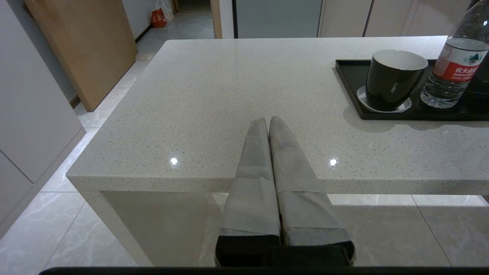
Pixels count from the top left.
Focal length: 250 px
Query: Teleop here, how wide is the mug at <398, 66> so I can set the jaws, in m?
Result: 0.086 m
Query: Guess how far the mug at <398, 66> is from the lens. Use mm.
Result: 456 mm
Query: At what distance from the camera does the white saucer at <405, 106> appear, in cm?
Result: 49.2 cm
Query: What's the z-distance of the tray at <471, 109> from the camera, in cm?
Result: 49.1 cm
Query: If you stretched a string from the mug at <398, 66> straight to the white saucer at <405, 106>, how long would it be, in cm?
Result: 8.6 cm
